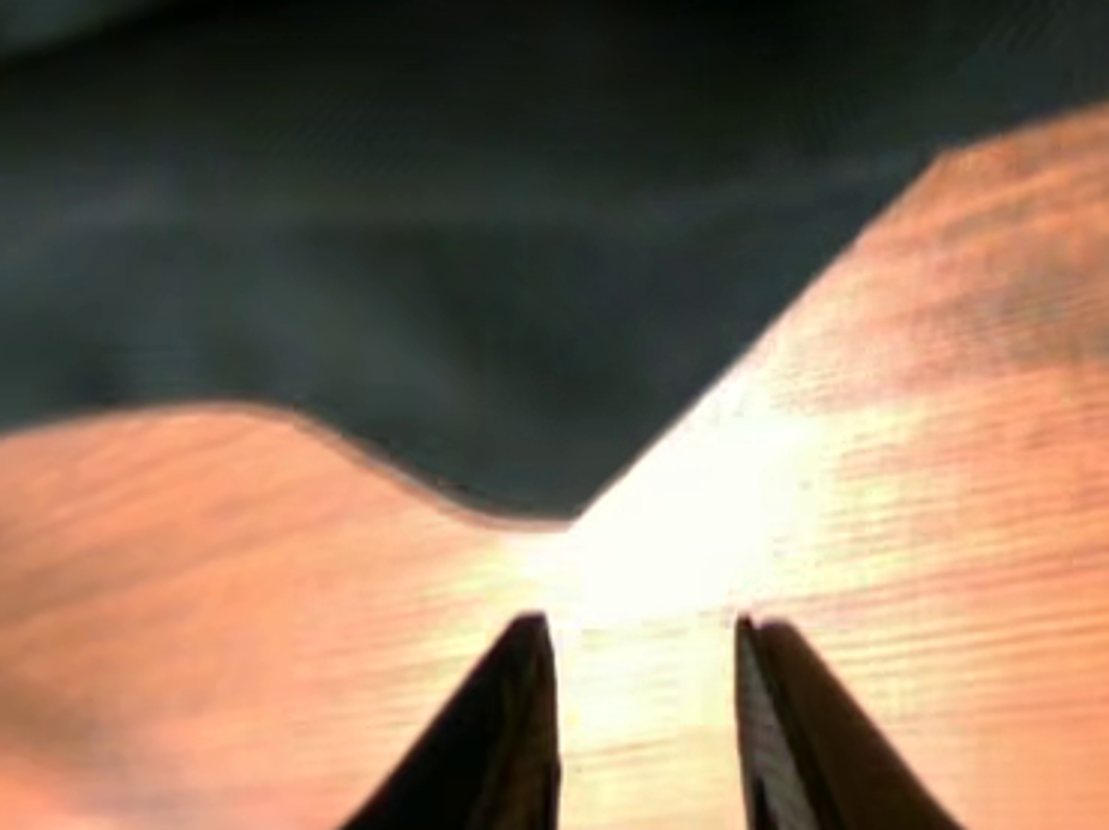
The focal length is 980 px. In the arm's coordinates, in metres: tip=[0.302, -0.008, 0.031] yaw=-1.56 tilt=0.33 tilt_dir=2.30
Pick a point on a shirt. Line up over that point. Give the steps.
Shirt: at (409, 157)
Spot straight below the gripper: (750, 378)
Offset right in the picture ≈ -0.044 m
Offset up in the picture ≈ 0.028 m
Picture right, in the arm's axes = (cos(yaw), sin(yaw)) = (cos(-1.56), sin(-1.56)) = (0.011, -1.000)
Picture up, in the arm's axes = (-sin(yaw), cos(yaw)) = (1.000, 0.011)
Move = offset right * picture right + offset up * picture up = -0.044 * (0.011, -1.000) + 0.028 * (1.000, 0.011) = (0.028, 0.044) m
Target = tip + move = (0.302, -0.008) + (0.028, 0.044) = (0.330, 0.036) m
Length of the move = sqrt(0.028^2 + 0.044^2) = 0.052 m
Already lined up (within 0.02 m)? 0.052 >= 0.02, so no
